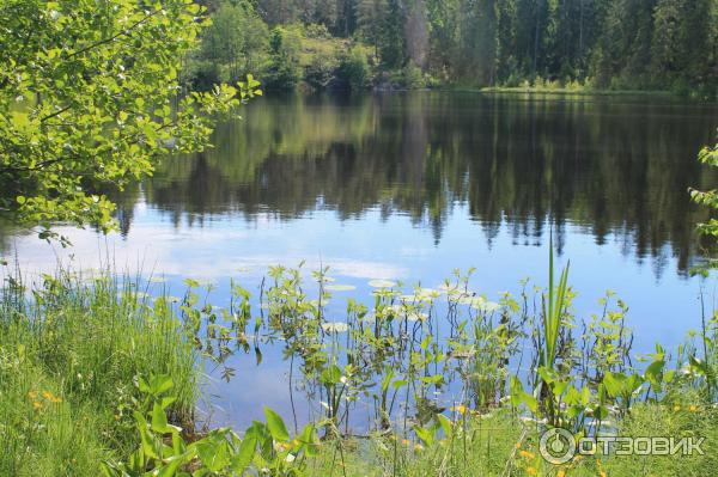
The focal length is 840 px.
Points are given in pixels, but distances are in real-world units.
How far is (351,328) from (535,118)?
53529 mm

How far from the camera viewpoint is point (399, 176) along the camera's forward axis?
33719mm

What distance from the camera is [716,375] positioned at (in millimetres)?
7738

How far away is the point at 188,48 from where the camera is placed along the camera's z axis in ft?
28.7

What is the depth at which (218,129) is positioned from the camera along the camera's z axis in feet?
179

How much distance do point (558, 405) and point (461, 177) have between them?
25978 mm

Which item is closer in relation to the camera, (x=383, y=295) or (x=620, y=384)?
(x=620, y=384)

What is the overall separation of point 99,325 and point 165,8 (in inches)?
128

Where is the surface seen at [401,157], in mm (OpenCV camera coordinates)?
(1988, -3808, 39500)

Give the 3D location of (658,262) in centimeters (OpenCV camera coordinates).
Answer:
(655, 52, 1845)

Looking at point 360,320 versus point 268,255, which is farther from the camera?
point 268,255

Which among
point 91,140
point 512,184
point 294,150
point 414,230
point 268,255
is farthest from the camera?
point 294,150

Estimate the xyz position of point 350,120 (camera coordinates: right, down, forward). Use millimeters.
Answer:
(-678, -8947, 63750)

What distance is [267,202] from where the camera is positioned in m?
26.6

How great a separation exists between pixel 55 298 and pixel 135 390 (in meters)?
2.57

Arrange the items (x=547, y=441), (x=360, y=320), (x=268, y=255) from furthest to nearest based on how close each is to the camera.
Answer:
(x=268, y=255), (x=360, y=320), (x=547, y=441)

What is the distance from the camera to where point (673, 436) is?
21.9 feet

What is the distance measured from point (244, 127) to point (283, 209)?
3074cm

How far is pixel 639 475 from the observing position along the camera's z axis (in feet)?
20.0

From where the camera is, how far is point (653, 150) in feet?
133

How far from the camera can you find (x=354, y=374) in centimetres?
1062

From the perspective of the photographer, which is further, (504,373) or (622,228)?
(622,228)

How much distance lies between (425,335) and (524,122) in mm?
49082
